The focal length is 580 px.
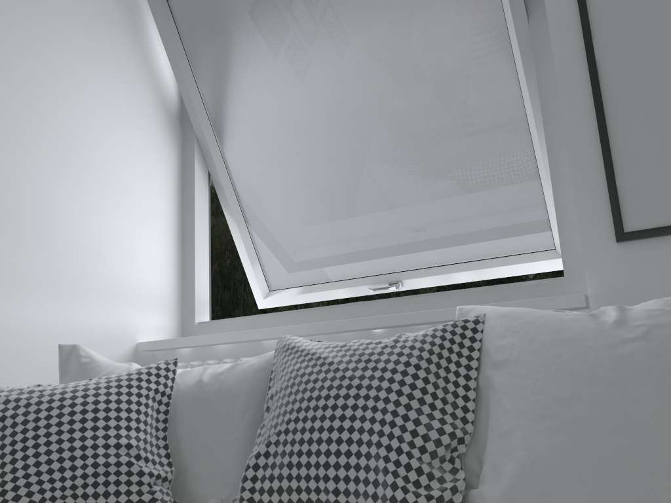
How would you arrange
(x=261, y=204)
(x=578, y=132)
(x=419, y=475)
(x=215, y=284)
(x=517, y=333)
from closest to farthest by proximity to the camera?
(x=419, y=475) → (x=517, y=333) → (x=578, y=132) → (x=261, y=204) → (x=215, y=284)

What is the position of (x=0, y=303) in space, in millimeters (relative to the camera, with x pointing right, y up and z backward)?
(-918, -143, -1594)

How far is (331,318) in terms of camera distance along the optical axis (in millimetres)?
1863

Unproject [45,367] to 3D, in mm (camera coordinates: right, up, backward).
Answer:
(-837, -336, -1678)

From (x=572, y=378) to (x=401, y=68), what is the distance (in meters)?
1.31

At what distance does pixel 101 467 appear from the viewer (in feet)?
3.69

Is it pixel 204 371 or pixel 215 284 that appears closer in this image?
pixel 204 371

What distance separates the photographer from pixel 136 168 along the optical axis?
2.10m

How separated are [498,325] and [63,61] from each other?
5.34 feet

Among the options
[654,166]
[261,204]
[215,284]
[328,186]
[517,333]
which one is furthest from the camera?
[215,284]

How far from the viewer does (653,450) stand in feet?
2.54

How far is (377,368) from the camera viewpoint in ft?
3.60

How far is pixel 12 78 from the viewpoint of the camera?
68.0 inches

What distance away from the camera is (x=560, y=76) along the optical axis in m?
1.49

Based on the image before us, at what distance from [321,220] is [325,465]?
1.33 m

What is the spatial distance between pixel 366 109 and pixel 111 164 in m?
0.90

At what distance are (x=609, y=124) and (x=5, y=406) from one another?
1483 mm

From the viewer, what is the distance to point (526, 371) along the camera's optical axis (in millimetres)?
965

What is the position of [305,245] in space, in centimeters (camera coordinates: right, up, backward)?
(-12, 2, -232)

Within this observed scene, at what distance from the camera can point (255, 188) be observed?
7.62 feet

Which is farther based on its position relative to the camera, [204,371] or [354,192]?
[354,192]

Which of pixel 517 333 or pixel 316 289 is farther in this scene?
pixel 316 289

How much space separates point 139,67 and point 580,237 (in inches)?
66.1
